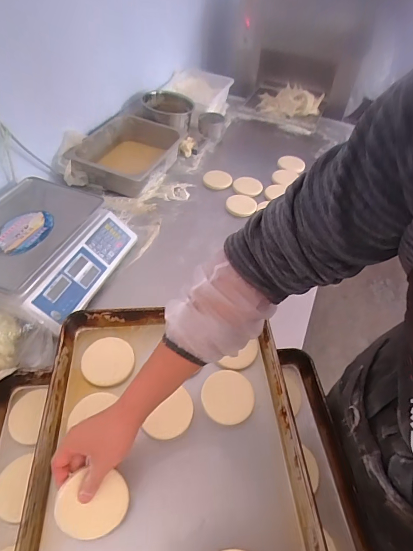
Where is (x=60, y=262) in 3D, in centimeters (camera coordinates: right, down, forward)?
(-32.3, -2.8, 76.5)

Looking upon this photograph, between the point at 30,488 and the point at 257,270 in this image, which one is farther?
the point at 30,488

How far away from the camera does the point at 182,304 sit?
435 millimetres

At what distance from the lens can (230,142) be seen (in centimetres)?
138.1

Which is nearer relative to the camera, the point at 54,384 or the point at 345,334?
the point at 54,384

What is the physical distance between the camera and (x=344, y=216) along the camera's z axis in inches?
12.06

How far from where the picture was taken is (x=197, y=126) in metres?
1.353

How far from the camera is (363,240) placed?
0.313m

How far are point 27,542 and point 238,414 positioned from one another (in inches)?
13.48

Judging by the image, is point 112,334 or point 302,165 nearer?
point 112,334

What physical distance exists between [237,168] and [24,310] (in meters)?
0.973

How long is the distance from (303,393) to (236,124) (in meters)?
1.174

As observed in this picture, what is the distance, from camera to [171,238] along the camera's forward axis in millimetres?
973

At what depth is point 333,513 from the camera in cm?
56.5

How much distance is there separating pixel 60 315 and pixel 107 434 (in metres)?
0.350

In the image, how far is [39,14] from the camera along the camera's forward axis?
0.807 m

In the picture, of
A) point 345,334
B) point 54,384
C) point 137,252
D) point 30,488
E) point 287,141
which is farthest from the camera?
point 345,334

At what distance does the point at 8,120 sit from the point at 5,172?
0.740 m

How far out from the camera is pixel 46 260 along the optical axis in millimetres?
752

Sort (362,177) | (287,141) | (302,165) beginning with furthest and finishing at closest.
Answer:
(287,141)
(302,165)
(362,177)

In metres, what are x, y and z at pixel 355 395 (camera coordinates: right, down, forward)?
(0.236, 0.190, 0.545)

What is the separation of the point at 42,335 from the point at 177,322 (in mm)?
381

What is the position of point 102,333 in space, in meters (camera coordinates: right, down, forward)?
(-0.211, 0.119, 0.703)
